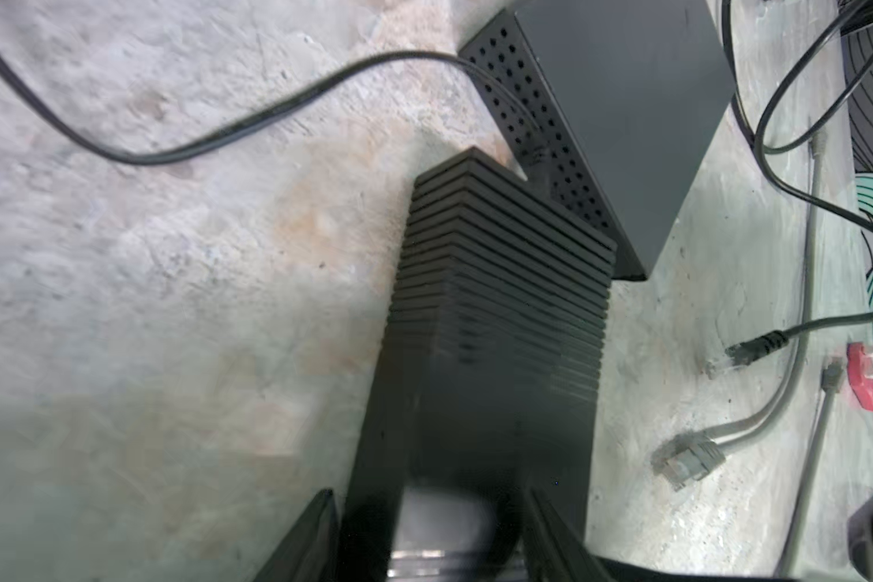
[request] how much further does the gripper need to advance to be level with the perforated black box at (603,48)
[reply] 4.2 in
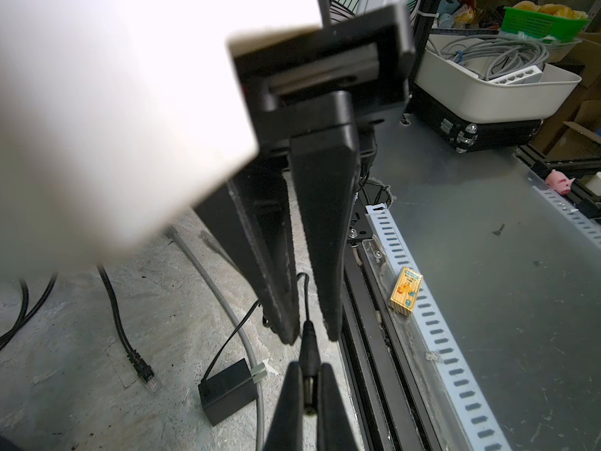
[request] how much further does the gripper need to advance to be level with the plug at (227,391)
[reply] 3.8 in
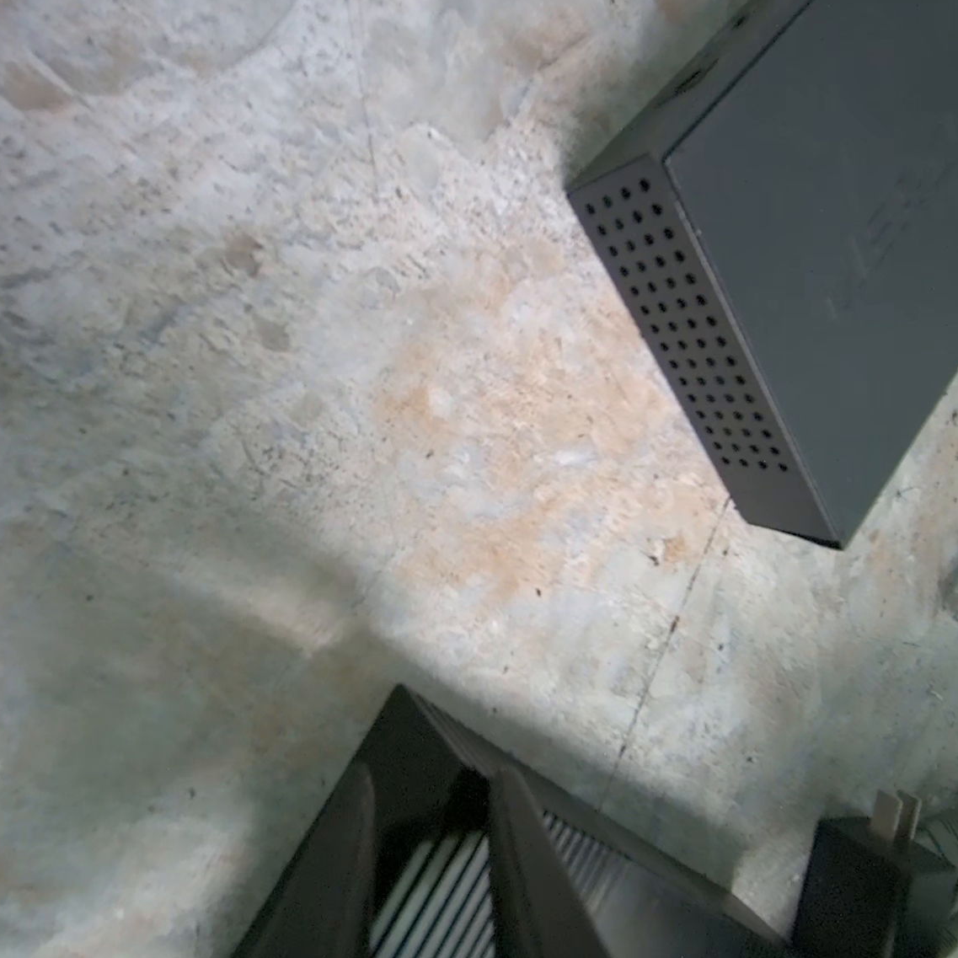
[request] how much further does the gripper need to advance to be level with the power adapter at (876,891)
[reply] 1.5 in
